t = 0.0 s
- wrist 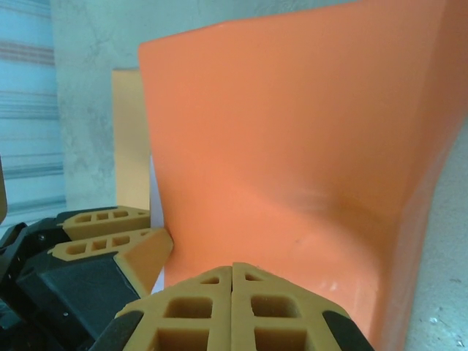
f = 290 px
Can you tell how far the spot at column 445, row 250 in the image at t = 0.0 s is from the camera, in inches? 5.4 inches.
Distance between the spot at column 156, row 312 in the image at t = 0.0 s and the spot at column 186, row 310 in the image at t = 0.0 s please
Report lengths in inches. 0.5 inches.
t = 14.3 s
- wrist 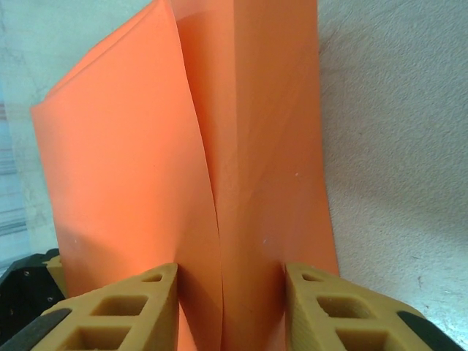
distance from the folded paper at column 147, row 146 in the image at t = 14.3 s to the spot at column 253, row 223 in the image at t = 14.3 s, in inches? 1.6 inches.
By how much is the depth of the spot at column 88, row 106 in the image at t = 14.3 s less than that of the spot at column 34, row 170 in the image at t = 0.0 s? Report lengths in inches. 18.2 inches.
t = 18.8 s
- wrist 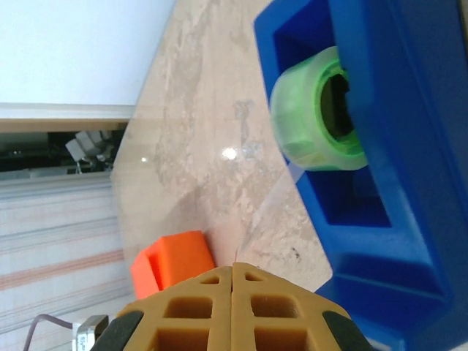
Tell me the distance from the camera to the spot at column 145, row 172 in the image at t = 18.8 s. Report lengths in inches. 22.1 inches.
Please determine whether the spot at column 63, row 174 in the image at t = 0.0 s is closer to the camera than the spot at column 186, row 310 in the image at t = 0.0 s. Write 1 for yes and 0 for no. 0
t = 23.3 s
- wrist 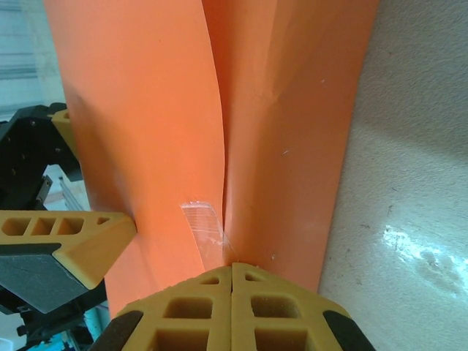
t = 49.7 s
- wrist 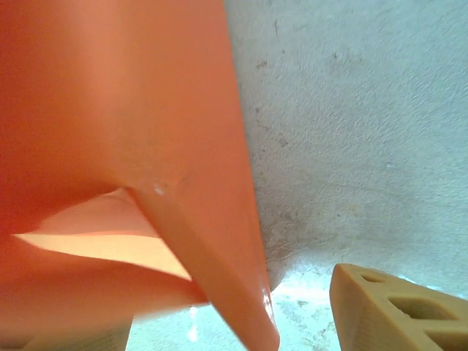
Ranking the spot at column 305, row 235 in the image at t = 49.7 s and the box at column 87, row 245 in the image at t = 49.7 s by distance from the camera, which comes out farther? The box at column 87, row 245 in the image at t = 49.7 s.
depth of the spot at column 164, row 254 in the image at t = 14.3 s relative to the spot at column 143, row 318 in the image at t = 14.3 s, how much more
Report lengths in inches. 1.2 inches.
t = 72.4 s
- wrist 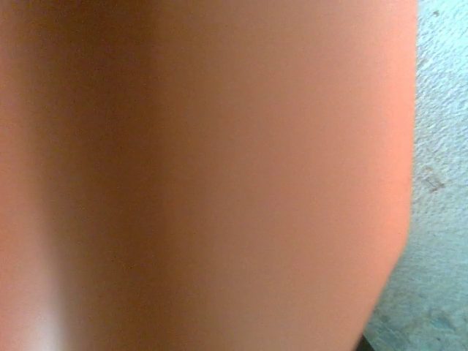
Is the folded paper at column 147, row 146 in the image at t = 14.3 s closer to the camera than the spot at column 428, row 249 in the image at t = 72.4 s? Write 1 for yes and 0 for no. 0
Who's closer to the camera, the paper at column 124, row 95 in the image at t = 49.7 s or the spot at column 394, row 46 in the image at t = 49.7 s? The spot at column 394, row 46 in the image at t = 49.7 s.
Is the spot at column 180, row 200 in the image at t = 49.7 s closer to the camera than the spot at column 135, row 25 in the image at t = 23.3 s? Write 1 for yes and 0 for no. 0
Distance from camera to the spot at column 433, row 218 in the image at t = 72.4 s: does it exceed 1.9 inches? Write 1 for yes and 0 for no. 1
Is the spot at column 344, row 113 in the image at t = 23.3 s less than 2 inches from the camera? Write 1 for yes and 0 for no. 0
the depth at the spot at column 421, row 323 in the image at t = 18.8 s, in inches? 3.6 inches.
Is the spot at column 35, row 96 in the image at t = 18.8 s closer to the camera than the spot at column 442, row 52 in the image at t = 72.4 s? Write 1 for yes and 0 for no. 0
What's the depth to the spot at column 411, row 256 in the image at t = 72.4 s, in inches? 2.5 inches.
